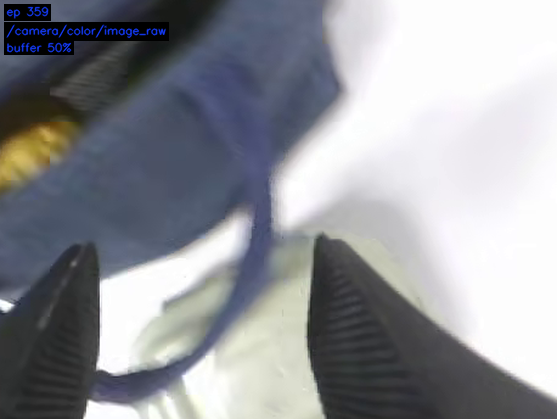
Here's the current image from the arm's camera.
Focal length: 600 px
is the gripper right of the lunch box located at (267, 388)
no

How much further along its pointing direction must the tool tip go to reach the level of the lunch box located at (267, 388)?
11.1 cm

